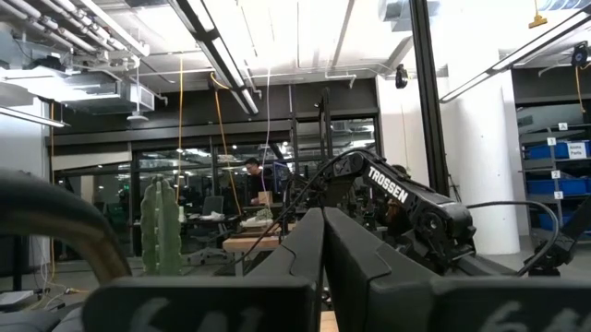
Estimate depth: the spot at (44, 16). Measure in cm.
304.3 cm
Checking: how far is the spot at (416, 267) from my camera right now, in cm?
6.2 cm
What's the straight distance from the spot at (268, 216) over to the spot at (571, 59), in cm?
543.1 cm
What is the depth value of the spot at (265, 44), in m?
4.017 m
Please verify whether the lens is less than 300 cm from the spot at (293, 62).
Nope
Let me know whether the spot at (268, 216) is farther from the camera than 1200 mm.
Yep
